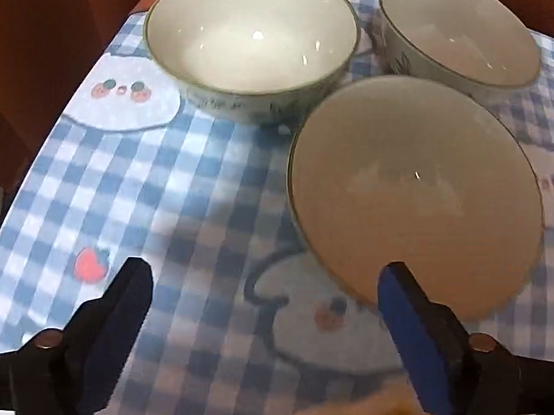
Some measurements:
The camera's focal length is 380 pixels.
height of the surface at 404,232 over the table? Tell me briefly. It's 3.1 centimetres up.
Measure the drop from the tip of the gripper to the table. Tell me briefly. The drop is 7.6 centimetres.
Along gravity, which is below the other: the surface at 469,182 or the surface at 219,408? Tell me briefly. It's the surface at 219,408.
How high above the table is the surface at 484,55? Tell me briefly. It's 3.7 centimetres up.
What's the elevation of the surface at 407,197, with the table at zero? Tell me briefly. It's 3.3 centimetres up.
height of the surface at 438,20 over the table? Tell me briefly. It's 4.3 centimetres up.
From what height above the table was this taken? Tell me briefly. The camera is at 20.6 centimetres.
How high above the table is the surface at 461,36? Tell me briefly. Its height is 3.8 centimetres.
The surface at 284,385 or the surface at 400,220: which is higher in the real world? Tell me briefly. It's the surface at 400,220.
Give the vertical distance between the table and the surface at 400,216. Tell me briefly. Its height is 3.2 centimetres.
